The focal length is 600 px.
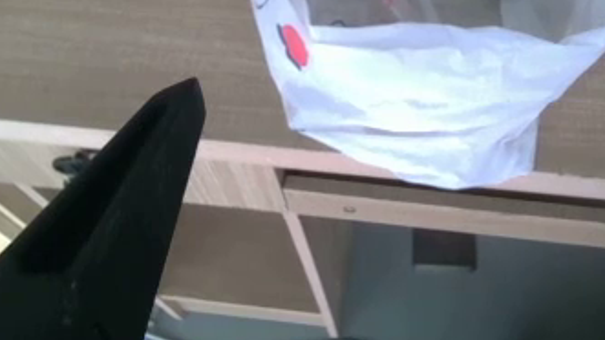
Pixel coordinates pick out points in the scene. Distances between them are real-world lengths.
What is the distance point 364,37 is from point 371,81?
26 millimetres

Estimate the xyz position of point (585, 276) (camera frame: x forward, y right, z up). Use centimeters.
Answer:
(105.5, 51.5, -19.6)

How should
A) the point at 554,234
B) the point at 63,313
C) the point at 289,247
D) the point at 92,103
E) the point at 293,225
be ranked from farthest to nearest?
the point at 289,247, the point at 293,225, the point at 554,234, the point at 92,103, the point at 63,313

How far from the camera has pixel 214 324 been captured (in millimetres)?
1102

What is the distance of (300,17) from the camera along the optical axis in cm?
34.3

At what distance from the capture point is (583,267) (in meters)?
1.062

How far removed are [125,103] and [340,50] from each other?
0.193 m

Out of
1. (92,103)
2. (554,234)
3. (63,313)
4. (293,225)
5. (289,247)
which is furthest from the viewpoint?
(289,247)

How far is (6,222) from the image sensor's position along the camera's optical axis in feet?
2.353

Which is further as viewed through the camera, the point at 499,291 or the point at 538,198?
the point at 499,291

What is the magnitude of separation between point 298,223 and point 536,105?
31.9 centimetres

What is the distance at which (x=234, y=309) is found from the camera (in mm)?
1016

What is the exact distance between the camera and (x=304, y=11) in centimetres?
34.8

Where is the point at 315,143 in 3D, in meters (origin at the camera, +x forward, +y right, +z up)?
(0.411, 0.010, 0.018)

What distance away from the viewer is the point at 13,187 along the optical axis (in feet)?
2.234

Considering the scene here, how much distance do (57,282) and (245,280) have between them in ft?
3.069

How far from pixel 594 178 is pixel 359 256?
760 millimetres

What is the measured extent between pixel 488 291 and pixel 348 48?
85.0 cm

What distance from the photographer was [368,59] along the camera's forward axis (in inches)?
13.02

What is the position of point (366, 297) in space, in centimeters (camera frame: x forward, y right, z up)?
(108.8, 11.8, -22.7)

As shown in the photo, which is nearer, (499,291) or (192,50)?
(192,50)

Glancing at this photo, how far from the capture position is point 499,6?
18.05 inches

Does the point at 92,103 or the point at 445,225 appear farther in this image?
the point at 445,225
